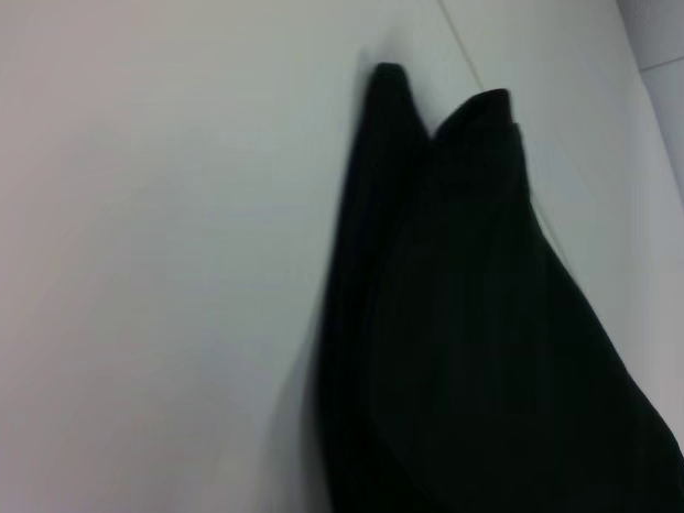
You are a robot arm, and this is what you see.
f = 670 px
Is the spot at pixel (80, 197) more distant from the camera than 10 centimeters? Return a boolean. True
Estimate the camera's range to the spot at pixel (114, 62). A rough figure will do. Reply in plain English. That's 16 centimeters.
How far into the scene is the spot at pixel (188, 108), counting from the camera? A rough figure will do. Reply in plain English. Depth: 18 centimeters.
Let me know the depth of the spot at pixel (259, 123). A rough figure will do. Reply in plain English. Approximately 20 centimeters.
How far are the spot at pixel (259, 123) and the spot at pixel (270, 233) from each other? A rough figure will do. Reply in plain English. I'd say 3 centimeters.
